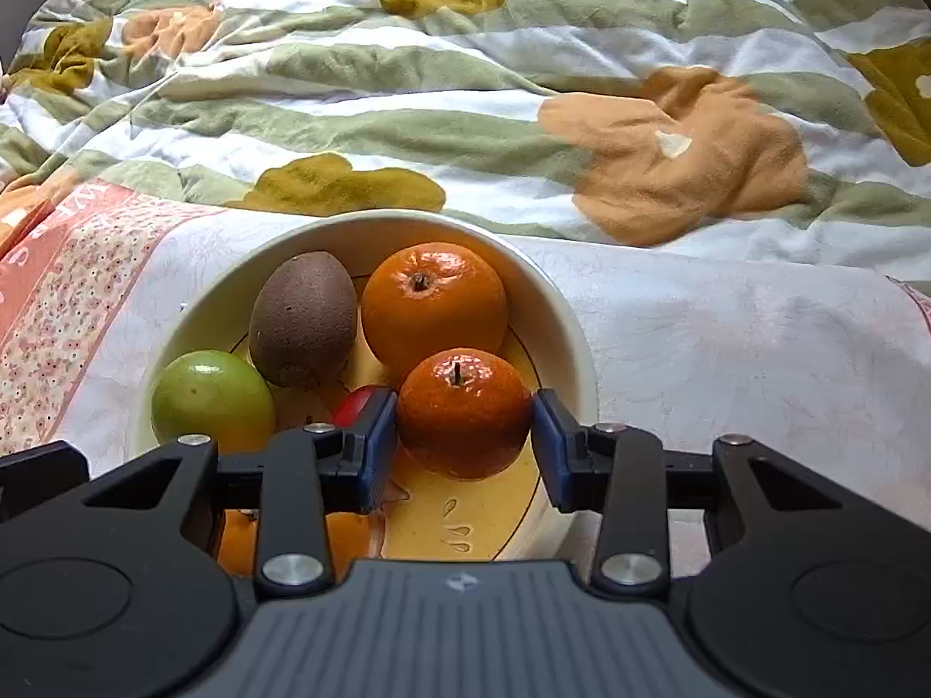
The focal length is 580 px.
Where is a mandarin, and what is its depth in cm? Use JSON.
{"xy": [464, 414], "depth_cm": 12.7}
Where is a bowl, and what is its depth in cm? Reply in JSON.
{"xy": [572, 325], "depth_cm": 21.4}
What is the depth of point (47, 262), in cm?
36.8
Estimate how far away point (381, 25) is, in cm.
81.0
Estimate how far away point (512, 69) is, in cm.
68.4
